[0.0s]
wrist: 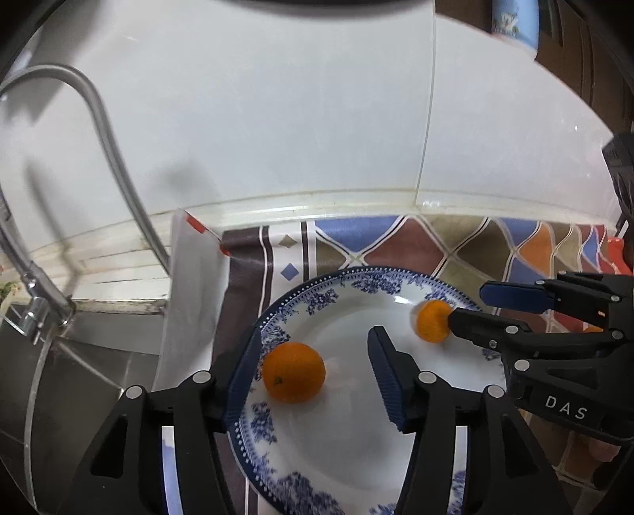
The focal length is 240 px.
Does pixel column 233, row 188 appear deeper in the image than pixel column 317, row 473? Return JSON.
{"result": true}

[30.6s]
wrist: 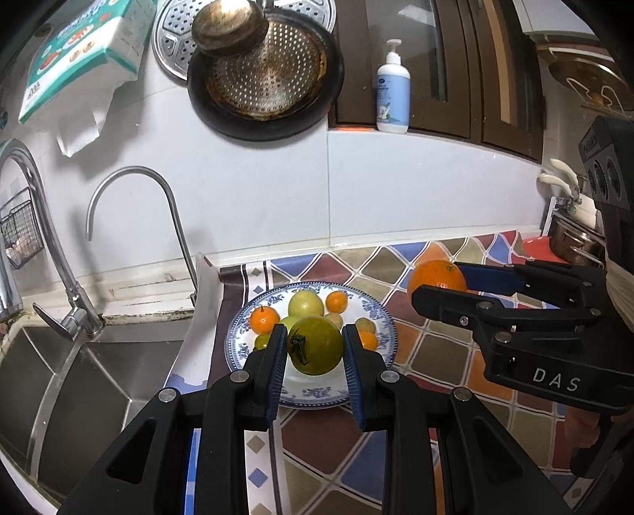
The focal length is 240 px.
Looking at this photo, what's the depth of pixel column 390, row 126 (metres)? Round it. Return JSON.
{"result_m": 0.36}

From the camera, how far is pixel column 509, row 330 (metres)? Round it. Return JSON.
{"result_m": 0.07}

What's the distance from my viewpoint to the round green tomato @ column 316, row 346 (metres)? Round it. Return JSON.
{"result_m": 0.11}

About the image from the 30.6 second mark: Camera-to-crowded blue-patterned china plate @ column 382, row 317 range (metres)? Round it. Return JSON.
{"result_m": 0.32}

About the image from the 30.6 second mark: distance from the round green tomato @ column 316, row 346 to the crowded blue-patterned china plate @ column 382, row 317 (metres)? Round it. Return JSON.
{"result_m": 0.24}

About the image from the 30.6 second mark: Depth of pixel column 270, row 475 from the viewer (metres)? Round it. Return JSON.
{"result_m": 0.16}

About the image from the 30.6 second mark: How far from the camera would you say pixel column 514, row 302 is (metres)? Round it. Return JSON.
{"result_m": 0.33}

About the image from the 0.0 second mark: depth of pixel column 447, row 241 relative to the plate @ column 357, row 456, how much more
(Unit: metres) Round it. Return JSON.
{"result_m": 0.11}

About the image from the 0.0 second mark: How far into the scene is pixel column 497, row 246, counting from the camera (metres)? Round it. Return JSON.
{"result_m": 0.23}

